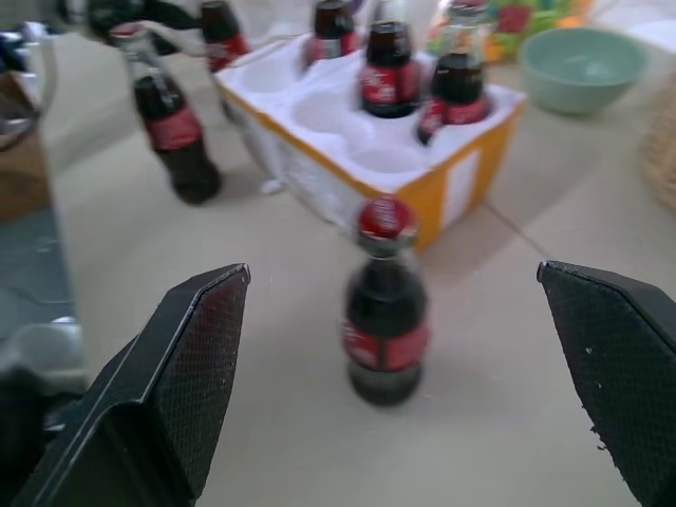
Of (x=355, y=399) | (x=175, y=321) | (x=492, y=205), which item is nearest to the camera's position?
(x=175, y=321)

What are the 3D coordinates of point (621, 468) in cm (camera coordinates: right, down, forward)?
(4.9, 3.7, 7.0)

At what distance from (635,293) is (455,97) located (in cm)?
28.8

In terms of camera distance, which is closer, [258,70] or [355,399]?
[355,399]

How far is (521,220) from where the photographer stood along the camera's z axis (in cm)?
39.9

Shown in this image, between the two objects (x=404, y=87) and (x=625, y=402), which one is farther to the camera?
(x=404, y=87)

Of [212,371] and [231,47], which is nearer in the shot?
[212,371]

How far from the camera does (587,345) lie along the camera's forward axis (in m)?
0.081

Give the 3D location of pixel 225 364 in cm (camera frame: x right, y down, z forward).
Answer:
(-2.2, 2.3, 8.3)

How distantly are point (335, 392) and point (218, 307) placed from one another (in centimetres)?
24.9

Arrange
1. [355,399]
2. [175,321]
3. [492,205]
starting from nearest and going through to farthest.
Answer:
[175,321]
[355,399]
[492,205]

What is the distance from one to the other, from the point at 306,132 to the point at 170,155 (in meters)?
0.142

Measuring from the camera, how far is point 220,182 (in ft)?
1.517

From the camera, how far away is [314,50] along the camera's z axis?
42.7cm

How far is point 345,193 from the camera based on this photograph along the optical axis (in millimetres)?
336

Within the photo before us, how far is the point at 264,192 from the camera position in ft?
1.475

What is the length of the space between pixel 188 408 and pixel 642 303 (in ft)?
0.251

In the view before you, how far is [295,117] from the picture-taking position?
14.51 inches

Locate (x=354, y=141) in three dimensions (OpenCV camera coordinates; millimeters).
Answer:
(18, -95, 356)

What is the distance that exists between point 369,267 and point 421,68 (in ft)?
0.762

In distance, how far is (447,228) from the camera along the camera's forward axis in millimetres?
395

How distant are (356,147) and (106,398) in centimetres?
31.7

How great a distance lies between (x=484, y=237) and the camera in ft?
1.279
